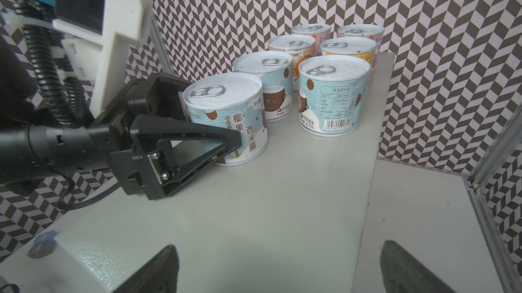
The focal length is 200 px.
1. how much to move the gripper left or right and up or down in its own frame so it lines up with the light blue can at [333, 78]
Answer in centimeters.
The alignment correction needed for the light blue can at [333, 78] in the tool frame is 5.9 centimeters right and 5.6 centimeters up.
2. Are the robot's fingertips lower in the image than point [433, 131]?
Yes.
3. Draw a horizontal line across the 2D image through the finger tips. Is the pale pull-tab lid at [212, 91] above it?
Yes.
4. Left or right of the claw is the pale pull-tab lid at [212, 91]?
It's left for the pale pull-tab lid at [212, 91].
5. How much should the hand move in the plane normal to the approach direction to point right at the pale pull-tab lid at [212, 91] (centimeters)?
It's 5.7 centimeters left and 4.4 centimeters up in the gripper's frame.
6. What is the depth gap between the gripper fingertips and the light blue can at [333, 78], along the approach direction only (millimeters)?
Roughly 133 millimeters ahead of the tips.
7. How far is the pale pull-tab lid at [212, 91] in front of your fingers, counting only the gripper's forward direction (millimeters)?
Looks like 136 millimeters.
